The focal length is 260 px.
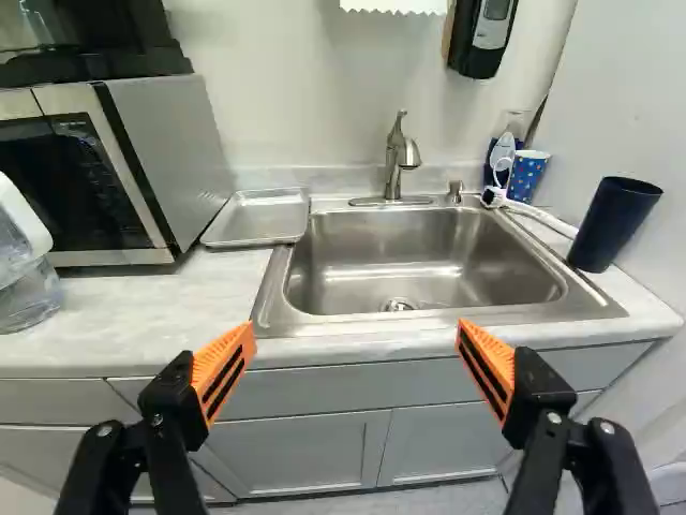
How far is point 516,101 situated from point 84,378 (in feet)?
3.790

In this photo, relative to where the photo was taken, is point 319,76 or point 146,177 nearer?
point 146,177

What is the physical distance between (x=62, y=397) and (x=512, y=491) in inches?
24.54

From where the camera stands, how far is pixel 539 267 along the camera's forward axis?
544mm

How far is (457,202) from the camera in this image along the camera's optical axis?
0.786m

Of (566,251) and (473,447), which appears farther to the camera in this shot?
(473,447)

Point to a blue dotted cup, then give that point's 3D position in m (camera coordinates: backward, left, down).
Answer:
(526, 175), at (-0.692, -0.472, -0.250)

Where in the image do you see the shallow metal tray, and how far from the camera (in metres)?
(257,218), 0.688 metres

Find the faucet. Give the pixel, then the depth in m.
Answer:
(400, 159), 0.525 m

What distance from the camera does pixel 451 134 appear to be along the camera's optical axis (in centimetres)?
78.6

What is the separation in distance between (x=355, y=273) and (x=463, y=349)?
647mm

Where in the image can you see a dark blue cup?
(613, 222)

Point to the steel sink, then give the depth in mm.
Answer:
(423, 264), 829 mm

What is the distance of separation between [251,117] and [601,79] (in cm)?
83.8

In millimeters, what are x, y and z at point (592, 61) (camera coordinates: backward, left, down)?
(-549, -535, -460)

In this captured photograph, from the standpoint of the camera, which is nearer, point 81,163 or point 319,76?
point 81,163

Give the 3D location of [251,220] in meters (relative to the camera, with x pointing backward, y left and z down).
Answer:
(-0.676, 0.269, -0.124)

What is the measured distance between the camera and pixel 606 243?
46.2 cm

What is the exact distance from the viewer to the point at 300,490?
782 mm

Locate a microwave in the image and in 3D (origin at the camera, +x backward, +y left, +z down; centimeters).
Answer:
(150, 161), at (-41.8, 33.5, -17.5)

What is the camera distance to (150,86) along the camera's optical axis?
42.4 centimetres

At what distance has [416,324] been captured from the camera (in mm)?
404

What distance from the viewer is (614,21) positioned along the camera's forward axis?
1.603ft
